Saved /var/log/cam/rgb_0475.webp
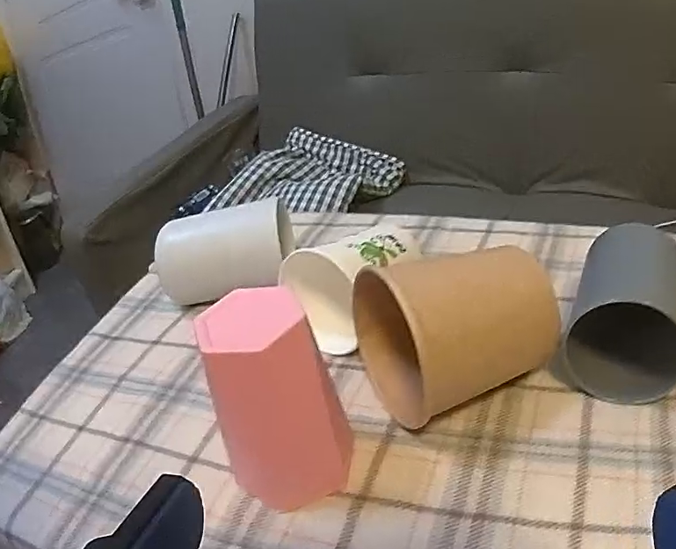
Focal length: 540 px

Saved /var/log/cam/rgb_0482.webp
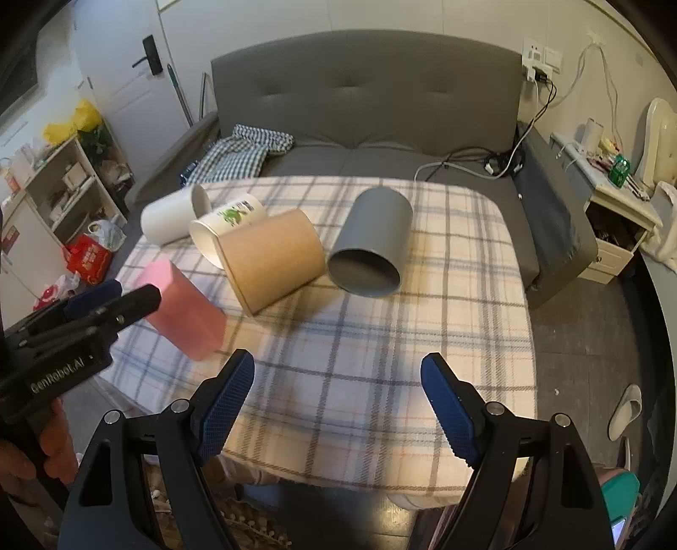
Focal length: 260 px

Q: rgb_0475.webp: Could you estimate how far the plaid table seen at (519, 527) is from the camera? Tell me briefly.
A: Roughly 217 millimetres.
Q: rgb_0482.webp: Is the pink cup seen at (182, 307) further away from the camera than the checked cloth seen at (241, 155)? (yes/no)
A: No
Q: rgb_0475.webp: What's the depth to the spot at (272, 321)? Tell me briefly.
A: It's roughly 227 millimetres from the lens.
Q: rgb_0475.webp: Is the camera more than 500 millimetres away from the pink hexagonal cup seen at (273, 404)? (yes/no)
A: No
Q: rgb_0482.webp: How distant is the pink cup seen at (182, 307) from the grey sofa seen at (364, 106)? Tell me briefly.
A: roughly 853 millimetres
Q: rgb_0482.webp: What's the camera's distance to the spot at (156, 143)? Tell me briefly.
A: It's roughly 1159 millimetres from the lens.
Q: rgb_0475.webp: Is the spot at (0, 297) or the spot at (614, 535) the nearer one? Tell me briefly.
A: That would be the spot at (614, 535).
